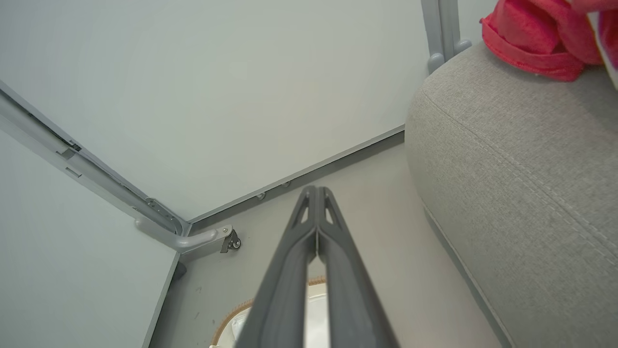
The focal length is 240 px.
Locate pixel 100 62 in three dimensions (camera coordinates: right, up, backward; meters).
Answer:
(-0.477, 0.257, -0.519)

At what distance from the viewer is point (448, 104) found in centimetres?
29.0

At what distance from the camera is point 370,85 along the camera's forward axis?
61.4 centimetres

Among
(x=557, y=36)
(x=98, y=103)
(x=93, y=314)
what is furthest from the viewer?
(x=98, y=103)

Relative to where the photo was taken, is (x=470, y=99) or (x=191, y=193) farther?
(x=191, y=193)

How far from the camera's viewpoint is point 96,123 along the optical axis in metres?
0.616

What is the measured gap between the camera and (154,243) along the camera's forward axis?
28.04 inches

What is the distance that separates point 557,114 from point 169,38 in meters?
0.654

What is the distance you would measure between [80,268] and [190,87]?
0.493 m

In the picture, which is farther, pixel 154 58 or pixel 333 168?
pixel 333 168

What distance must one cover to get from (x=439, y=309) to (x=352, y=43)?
0.580 m

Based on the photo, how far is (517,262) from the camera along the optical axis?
199 mm

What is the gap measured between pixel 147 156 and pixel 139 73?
0.253 m

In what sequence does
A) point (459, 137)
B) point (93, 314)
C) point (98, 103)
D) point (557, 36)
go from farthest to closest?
point (98, 103) > point (93, 314) > point (459, 137) > point (557, 36)

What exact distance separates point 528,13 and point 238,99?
0.562 meters

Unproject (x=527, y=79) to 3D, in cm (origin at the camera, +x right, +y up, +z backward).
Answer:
(22.0, 9.5, -22.7)

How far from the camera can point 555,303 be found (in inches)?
6.63

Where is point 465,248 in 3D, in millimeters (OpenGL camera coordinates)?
(204, -96, -303)

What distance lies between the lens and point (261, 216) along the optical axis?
836mm

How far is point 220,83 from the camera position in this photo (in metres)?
0.579

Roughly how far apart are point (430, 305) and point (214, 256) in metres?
0.672

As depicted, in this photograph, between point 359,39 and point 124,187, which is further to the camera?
point 124,187

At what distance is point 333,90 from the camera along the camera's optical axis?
615 mm
